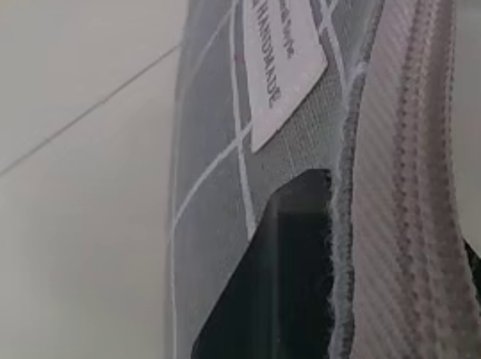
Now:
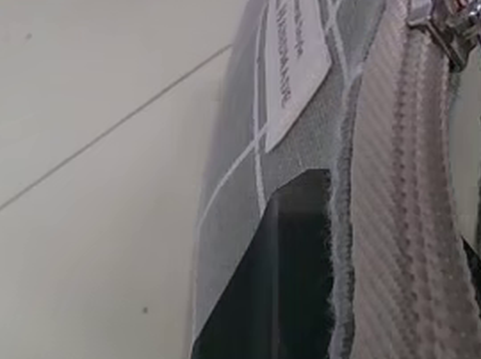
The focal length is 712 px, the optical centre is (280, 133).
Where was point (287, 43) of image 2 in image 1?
moved
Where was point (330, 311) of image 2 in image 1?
on the gripper
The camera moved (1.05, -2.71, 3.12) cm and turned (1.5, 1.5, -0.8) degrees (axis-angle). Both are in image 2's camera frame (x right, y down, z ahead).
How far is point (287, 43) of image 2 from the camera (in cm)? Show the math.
Match in image 1: it moved, so can't triangulate
Depth ≈ 12.9 cm
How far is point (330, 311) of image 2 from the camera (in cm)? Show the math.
Match in image 1: it moves with the camera, so can't triangulate
Depth ≈ 6.6 cm
